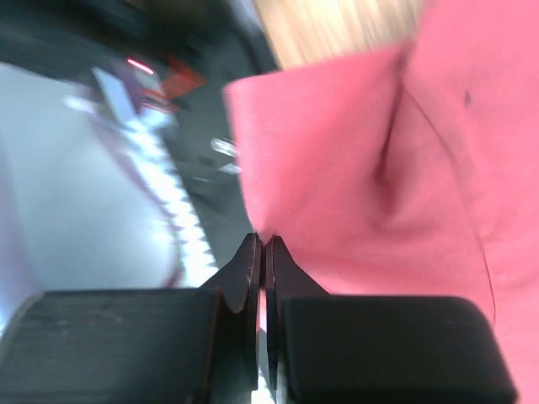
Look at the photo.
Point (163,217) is 0 centimetres above the tabletop.
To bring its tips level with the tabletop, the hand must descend 7 centimetres.
